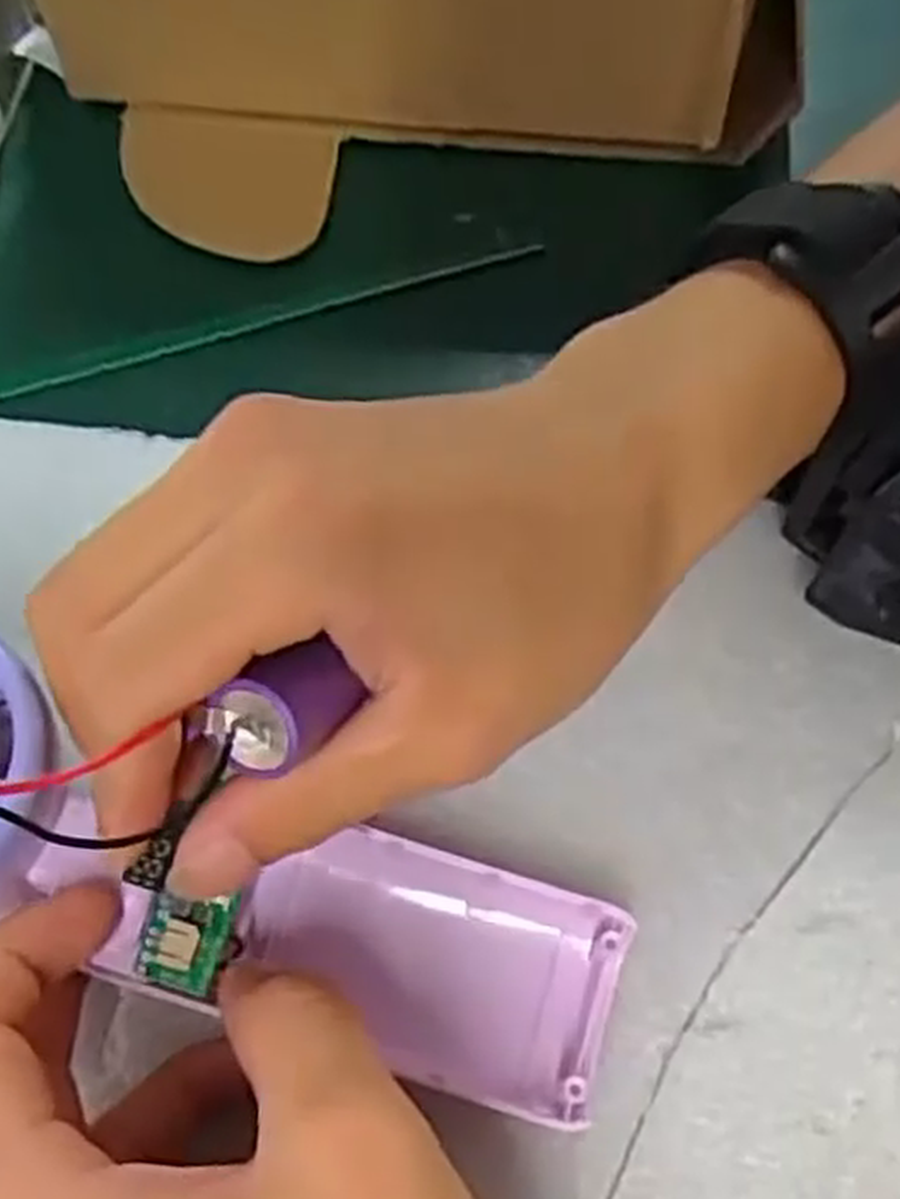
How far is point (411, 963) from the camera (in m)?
0.217
